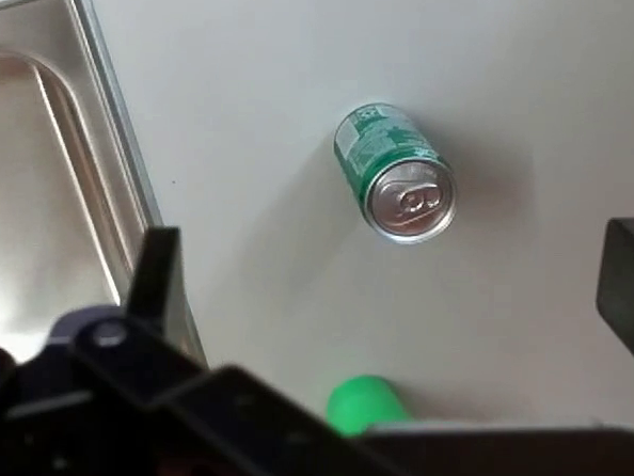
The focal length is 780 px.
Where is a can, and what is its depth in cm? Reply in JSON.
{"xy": [396, 172], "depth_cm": 43.9}
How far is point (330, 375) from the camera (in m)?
0.609
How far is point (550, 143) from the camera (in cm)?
54.7
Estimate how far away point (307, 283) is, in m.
0.577
